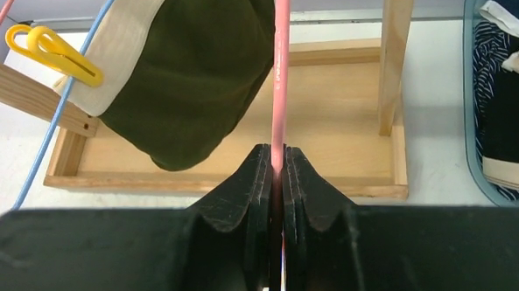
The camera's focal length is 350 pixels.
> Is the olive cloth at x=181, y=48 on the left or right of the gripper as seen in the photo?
Left.
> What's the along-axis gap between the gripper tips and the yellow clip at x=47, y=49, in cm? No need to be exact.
Roughly 8 centimeters.
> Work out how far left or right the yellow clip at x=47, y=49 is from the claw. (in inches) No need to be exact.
Left by 5 inches.
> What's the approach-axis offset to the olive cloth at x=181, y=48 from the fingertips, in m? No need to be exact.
Roughly 0.16 meters.
